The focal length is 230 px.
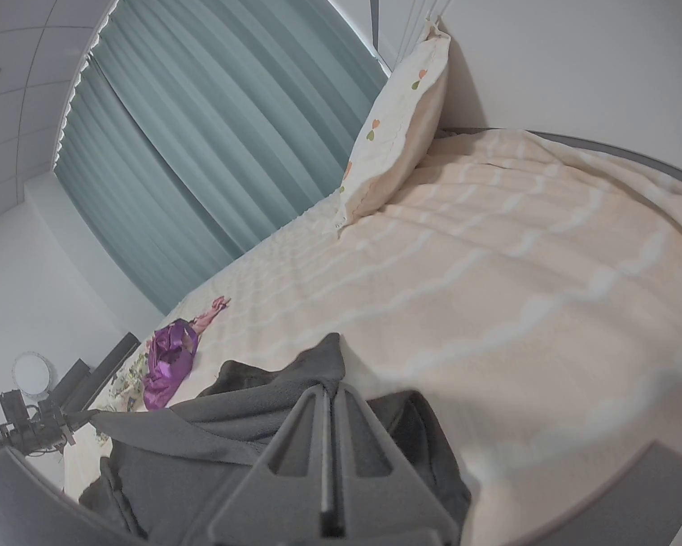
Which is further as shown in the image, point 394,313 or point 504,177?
point 504,177

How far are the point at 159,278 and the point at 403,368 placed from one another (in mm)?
2561

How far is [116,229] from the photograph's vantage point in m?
1.664

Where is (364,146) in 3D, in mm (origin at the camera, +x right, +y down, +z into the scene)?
(50, -251, 425)

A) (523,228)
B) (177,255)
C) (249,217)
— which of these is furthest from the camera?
(177,255)

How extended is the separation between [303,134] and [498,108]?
123.1 centimetres

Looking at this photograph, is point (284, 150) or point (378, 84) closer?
point (378, 84)

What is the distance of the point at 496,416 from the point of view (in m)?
0.097

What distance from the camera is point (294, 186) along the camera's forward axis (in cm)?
143.9

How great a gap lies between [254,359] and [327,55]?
1.510 meters

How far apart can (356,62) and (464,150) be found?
3.700 feet

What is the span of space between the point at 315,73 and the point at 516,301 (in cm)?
149.5

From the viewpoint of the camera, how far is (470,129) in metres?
0.430

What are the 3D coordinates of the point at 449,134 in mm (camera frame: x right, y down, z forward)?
(303, -374, 543)

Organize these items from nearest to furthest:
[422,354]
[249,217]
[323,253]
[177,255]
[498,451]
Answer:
[498,451] < [422,354] < [323,253] < [249,217] < [177,255]

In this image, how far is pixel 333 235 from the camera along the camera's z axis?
49.6 centimetres

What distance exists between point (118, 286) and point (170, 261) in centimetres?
104.2

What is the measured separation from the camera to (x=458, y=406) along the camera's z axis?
4.49 inches

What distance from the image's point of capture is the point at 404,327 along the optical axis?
0.614 ft

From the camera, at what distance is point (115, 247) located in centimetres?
179.2

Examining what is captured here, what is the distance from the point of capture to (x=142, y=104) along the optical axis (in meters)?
1.079

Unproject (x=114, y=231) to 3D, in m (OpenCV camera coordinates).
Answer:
(-2.281, -0.412, 1.682)

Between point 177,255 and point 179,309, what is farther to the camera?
point 177,255
